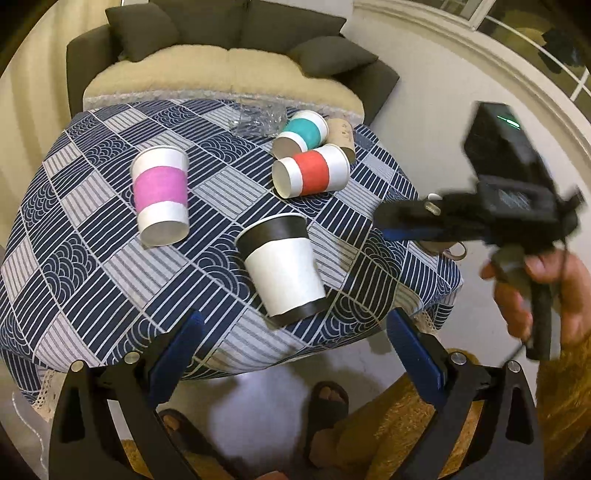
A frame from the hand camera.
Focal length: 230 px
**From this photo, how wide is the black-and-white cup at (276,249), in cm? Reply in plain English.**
The true width of the black-and-white cup at (276,249) is 5.9 centimeters.

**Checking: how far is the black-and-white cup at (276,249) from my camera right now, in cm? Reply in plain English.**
In this image, the depth of the black-and-white cup at (276,249) is roughly 19.3 centimeters.

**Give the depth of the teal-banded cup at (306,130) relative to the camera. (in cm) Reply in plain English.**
The teal-banded cup at (306,130) appears at a camera distance of 32.6 centimeters.

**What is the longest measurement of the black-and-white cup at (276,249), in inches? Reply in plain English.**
The maximum extent of the black-and-white cup at (276,249) is roughly 3.6 inches.

